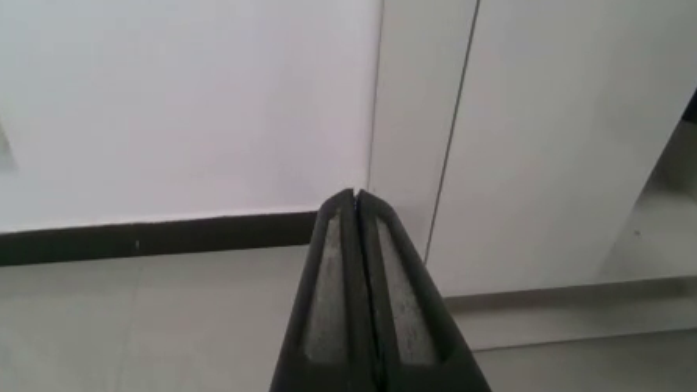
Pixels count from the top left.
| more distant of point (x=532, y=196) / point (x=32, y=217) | point (x=32, y=217) |
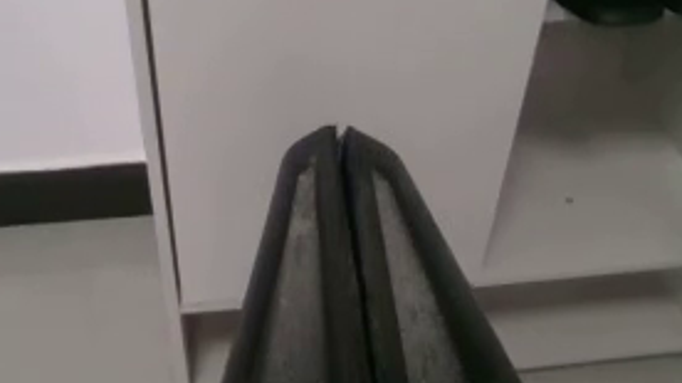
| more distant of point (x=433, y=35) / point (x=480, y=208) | point (x=480, y=208) |
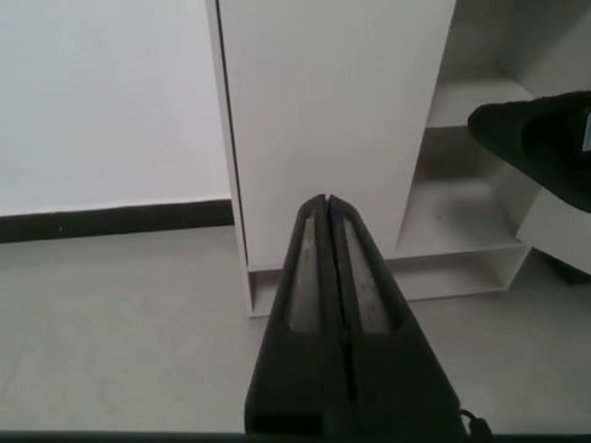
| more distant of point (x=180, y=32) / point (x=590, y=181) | point (x=180, y=32) |
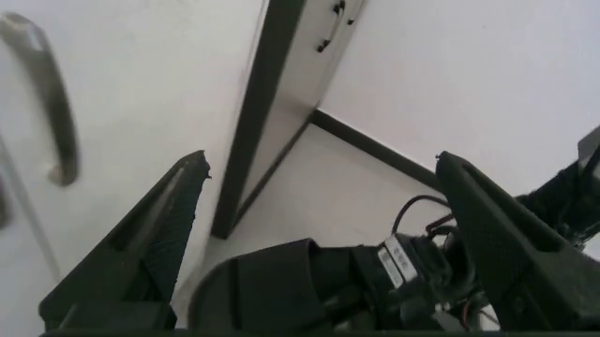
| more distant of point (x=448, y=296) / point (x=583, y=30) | point (x=583, y=30) |
